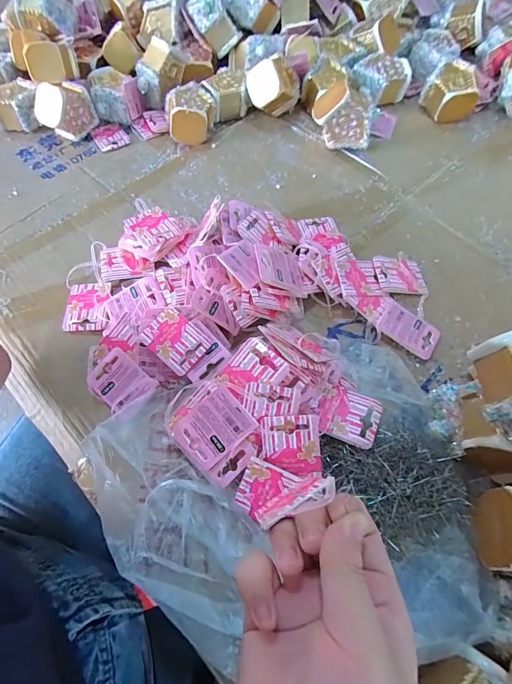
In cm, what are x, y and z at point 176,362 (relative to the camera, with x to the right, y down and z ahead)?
(-7.8, 2.0, 33.9)

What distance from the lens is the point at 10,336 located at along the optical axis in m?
0.359

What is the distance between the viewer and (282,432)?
0.303 m

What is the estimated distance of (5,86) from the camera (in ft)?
1.629

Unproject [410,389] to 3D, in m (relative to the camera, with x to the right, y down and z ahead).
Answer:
(0.140, 0.045, 0.367)

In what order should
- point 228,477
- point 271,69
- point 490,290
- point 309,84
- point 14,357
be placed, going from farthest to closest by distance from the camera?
point 309,84 > point 271,69 > point 490,290 > point 14,357 > point 228,477

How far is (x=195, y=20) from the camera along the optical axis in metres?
0.551

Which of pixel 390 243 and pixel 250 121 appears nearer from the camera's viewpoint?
pixel 390 243

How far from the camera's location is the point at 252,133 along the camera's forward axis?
547 millimetres

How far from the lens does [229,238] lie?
39.0 centimetres

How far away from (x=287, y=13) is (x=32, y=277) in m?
0.557

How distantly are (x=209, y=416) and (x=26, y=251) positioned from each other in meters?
0.311

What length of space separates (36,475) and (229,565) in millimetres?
263

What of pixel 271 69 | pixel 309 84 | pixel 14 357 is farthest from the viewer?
pixel 309 84

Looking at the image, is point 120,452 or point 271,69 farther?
point 271,69

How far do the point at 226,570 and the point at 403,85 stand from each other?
0.670 metres

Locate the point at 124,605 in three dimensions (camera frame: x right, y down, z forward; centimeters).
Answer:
(-12.9, 25.3, 33.8)

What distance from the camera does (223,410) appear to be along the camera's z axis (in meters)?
0.300

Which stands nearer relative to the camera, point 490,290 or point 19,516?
point 19,516

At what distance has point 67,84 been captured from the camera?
0.483 metres

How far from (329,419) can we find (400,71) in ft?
1.774

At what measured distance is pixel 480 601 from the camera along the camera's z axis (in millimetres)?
277

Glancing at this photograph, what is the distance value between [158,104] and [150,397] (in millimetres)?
469
